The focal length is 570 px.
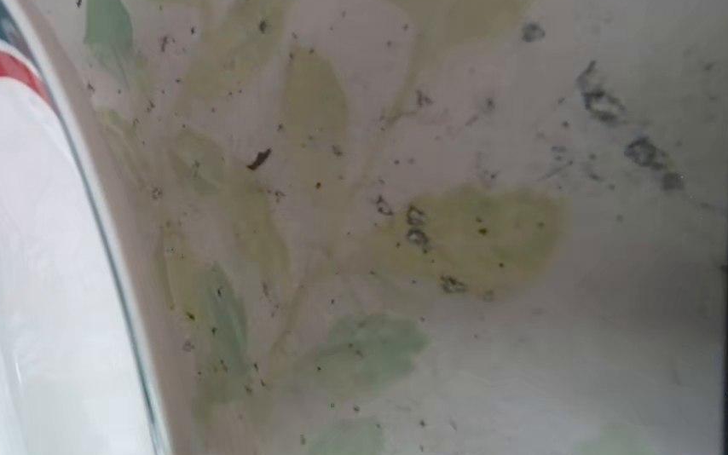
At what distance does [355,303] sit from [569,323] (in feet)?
0.190

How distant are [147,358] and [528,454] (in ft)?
0.418

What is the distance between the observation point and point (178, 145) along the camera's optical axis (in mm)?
220

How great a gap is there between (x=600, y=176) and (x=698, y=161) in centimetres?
1.7

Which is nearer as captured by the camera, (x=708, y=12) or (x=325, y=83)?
(x=708, y=12)

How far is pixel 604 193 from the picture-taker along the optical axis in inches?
5.98

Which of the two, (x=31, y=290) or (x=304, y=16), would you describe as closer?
(x=31, y=290)

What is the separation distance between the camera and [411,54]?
171 mm

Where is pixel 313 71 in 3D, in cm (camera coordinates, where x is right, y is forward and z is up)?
(-1.8, 18.8, 4.7)

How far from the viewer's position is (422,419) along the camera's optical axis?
177 mm

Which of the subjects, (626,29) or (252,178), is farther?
(252,178)

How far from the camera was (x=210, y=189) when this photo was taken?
21.3 centimetres

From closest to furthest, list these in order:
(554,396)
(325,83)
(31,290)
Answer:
(31,290) < (554,396) < (325,83)

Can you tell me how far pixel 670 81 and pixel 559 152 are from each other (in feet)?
0.079

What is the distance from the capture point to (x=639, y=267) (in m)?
0.150

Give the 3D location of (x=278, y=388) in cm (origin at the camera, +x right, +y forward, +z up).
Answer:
(-3.2, 20.3, -5.4)

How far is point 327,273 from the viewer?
0.190m

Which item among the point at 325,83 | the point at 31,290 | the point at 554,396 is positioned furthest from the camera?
the point at 325,83

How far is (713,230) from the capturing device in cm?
14.3

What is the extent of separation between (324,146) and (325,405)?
0.079 meters

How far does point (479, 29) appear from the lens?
6.39 inches

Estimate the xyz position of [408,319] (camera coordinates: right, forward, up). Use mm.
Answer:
(10, 177, -25)

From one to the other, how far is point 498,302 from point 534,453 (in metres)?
0.036
